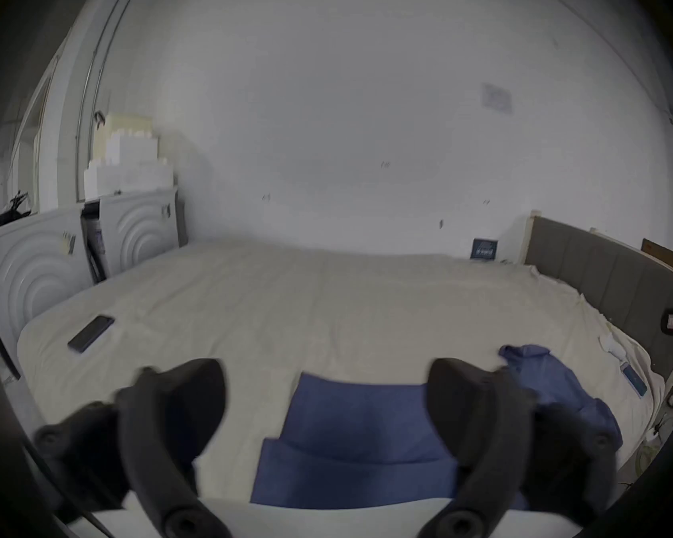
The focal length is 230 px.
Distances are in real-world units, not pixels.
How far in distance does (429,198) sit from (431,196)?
18mm

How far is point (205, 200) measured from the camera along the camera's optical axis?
49.06 inches

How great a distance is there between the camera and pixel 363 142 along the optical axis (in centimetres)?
105.3

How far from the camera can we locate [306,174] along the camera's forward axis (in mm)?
1143

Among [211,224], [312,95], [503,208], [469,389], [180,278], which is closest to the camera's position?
[469,389]

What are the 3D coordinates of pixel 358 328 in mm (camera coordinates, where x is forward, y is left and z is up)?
(549, -56, -147)

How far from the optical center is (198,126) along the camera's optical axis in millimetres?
1068

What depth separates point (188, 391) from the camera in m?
0.06

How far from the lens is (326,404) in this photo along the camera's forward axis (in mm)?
340

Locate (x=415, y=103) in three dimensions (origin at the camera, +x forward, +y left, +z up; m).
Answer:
(0.937, -0.433, 0.870)

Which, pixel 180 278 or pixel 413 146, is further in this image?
pixel 413 146

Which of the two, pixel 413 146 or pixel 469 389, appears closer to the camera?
pixel 469 389

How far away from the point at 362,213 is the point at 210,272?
0.81m

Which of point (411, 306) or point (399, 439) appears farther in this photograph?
point (411, 306)

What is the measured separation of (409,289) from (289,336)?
0.46 m

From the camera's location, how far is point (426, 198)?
44.16 inches

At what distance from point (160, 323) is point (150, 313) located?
0.07m

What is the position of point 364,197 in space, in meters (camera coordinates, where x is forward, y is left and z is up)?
(1.157, -0.149, 0.377)

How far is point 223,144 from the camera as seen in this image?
1108 millimetres

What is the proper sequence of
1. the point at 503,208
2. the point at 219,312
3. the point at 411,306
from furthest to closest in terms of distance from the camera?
the point at 503,208 → the point at 411,306 → the point at 219,312

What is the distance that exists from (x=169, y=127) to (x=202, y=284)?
1.31 metres

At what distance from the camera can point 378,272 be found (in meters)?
0.91

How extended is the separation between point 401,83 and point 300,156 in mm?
701
